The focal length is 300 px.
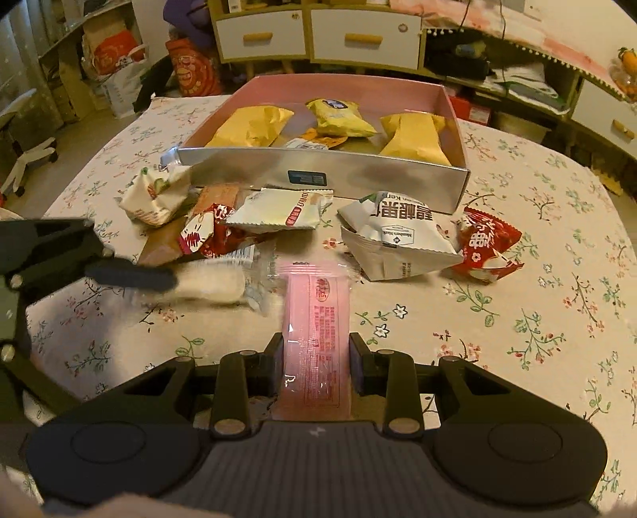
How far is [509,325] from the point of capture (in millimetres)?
169

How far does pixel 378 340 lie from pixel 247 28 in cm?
116.3

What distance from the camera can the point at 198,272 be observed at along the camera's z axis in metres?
0.181

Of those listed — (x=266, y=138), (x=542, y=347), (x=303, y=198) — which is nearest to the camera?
(x=542, y=347)

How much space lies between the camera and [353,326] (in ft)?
0.584

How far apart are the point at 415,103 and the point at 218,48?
102.2 centimetres

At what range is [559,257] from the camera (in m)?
0.197

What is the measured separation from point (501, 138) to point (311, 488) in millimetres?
415

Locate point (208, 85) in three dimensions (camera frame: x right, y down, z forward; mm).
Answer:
(-501, -868, 1119)

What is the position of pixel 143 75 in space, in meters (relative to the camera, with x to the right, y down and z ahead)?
(-0.921, -1.043, 1.119)

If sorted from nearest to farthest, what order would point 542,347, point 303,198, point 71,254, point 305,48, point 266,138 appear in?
point 71,254, point 542,347, point 303,198, point 266,138, point 305,48

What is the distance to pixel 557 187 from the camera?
0.822 feet

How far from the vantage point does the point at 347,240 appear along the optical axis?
18.5 cm

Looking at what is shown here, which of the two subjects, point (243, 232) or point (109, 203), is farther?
point (109, 203)

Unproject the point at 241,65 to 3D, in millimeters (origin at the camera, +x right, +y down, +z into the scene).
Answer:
(-313, -853, 988)

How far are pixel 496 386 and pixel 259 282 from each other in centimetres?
15.7

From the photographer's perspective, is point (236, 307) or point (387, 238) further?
point (236, 307)

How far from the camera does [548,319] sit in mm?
168

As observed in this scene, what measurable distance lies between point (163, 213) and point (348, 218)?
144 millimetres

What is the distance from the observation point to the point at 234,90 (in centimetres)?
111.7

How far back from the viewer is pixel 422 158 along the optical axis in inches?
8.34

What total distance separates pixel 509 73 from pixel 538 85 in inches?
4.30

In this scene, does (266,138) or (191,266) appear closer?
(191,266)
